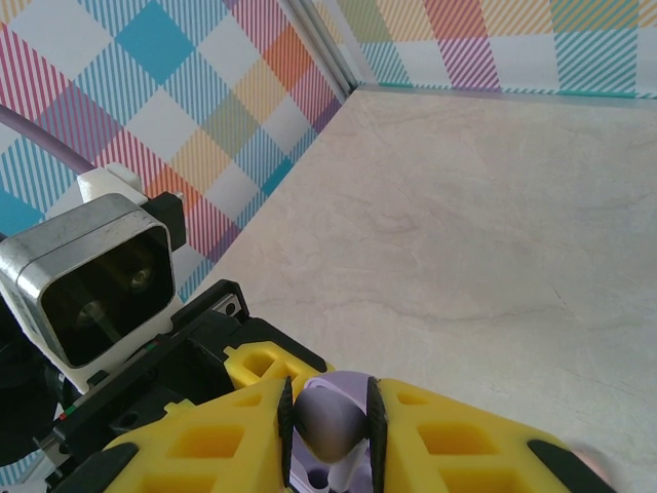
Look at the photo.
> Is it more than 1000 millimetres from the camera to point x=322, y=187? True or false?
False
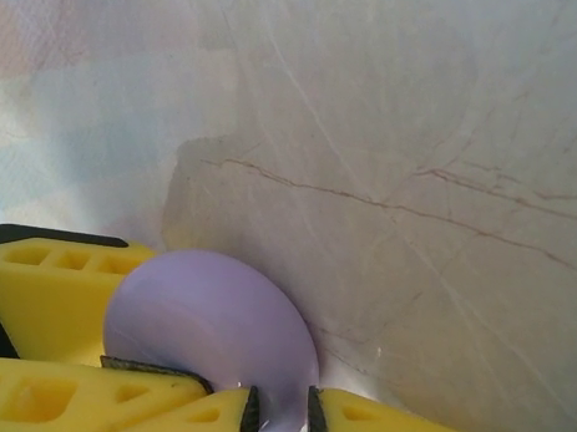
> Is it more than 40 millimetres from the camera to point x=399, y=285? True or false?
True
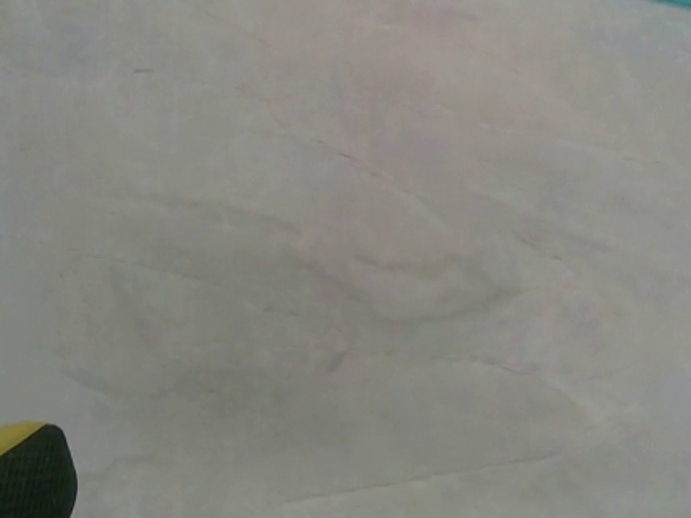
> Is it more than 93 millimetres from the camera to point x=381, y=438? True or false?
True
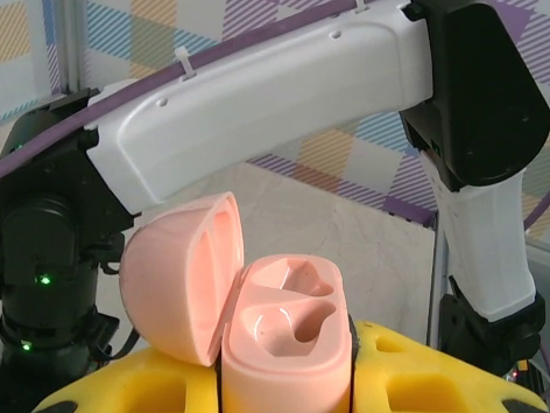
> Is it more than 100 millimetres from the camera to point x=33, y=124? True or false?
True
